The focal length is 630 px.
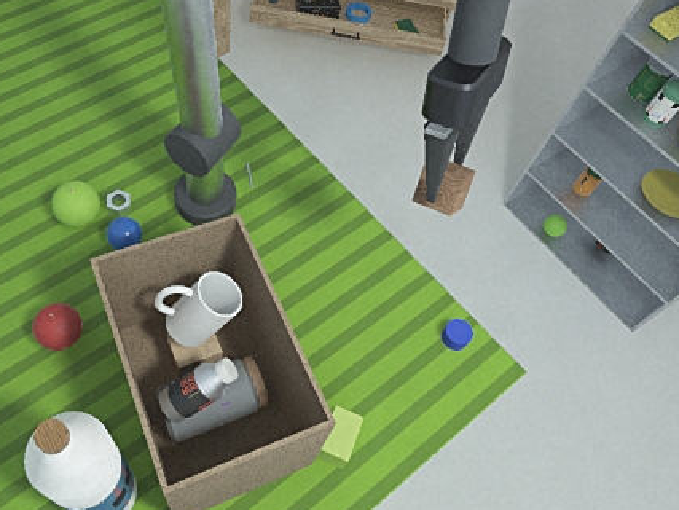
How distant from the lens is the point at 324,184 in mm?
1146

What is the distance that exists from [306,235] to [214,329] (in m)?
0.307

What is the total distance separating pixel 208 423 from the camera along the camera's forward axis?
0.838 m

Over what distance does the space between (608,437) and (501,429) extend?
330 millimetres

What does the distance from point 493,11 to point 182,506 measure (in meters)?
0.633

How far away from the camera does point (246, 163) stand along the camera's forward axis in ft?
3.729

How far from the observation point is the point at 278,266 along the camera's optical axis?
1045 mm

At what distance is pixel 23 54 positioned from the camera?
3.902 ft

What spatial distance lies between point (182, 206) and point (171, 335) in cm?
26.6

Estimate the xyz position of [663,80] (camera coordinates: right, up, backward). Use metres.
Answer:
(0.875, 0.476, -1.807)

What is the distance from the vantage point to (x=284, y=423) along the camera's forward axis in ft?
2.999

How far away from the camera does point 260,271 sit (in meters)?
0.788

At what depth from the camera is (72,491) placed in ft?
1.990

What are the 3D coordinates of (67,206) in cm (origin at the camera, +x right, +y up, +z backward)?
(-43.4, 7.8, -96.4)

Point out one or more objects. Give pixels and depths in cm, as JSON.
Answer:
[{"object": "cube", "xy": [448, 188], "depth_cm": 73.1}, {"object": "box", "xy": [341, 437], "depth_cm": 87.1}, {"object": "bottle", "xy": [196, 389], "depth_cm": 76.7}]
